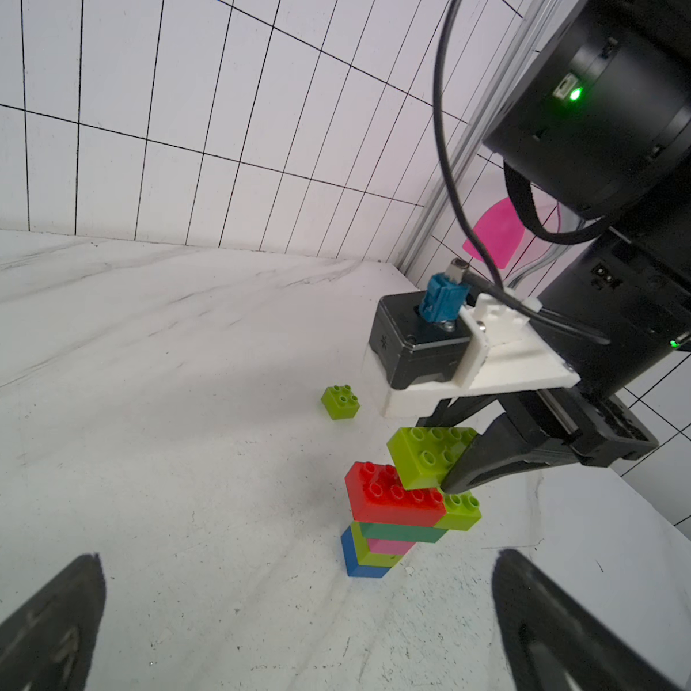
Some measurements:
How far should you strafe to line up with the red block at (391, 504), in inches?
For the red block at (391, 504): 2.6 in right.
